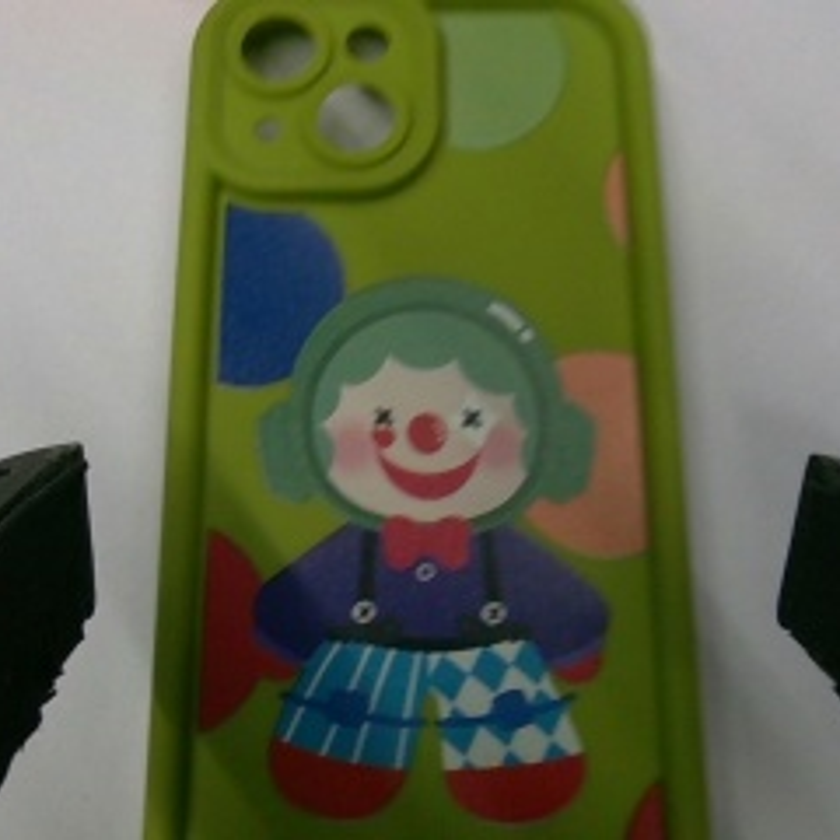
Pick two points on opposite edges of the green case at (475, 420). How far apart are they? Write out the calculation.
True span ~ 7.5 cm
Edge pixels: (169, 420), (673, 420)
Apparent span = 673 - 169 = 504 px
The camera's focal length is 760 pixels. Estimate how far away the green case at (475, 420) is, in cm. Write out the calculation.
Depth = focal length * true span / apparent span = 760 * 7.5 / 504 = 11.3 cm
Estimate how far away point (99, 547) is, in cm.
12.2
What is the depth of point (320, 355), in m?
0.116
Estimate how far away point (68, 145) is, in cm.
13.7
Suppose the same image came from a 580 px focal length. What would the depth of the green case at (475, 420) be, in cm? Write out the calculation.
Depth = focal length * true span / apparent span = 580 * 7.5 / 504 = 8.6 cm
